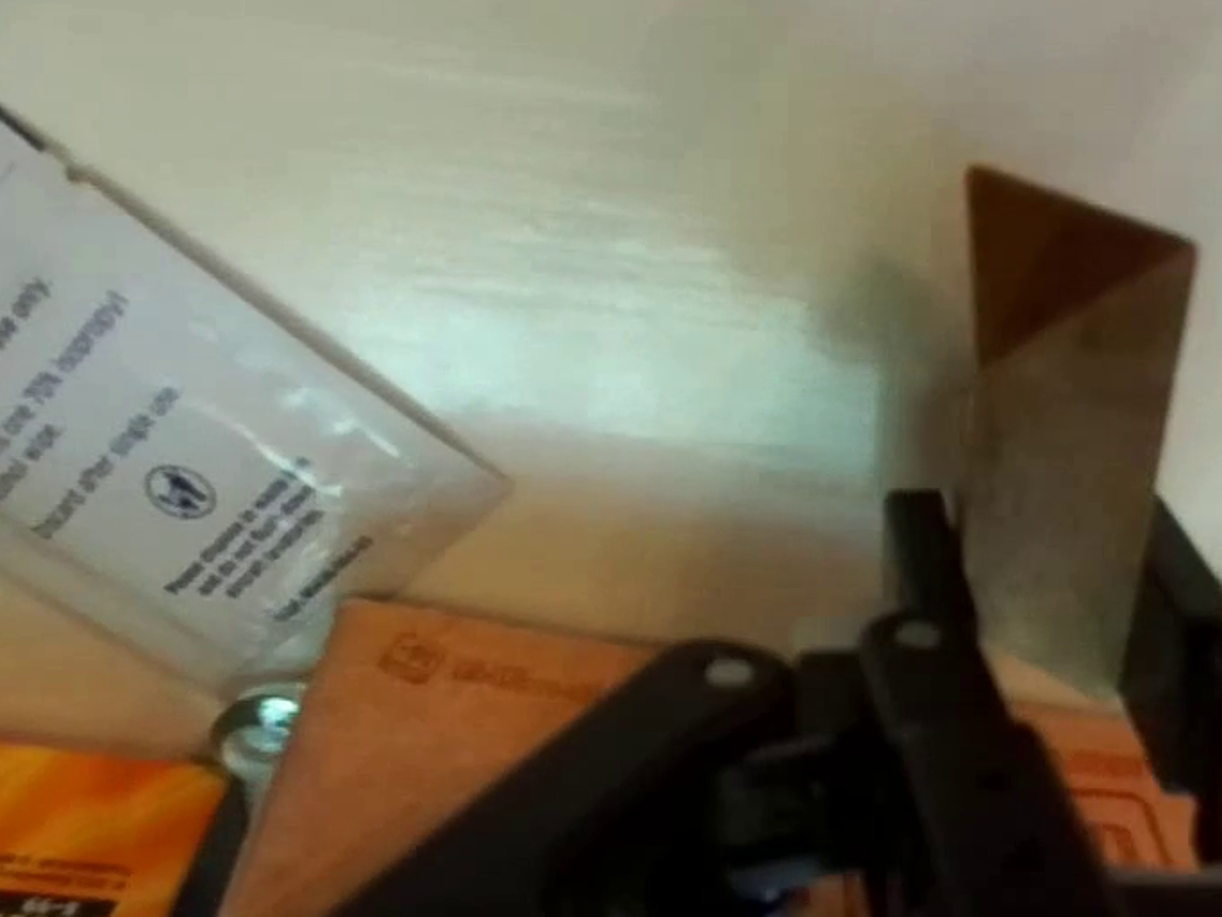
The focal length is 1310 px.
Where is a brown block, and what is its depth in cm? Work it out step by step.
Position in the image: (1072, 419)
Opposite edges: (963, 418), (1160, 453)
Apparent size = √((1160 - 963)² + (453 - 418)²) = 200 px
Real size ≈ 2.2 cm
Depth = focal length × real size / apparent size = 1310 × 2.2 / 200 = 14.4 cm
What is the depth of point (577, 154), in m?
0.15
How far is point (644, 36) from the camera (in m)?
0.14
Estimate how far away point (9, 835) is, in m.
0.19
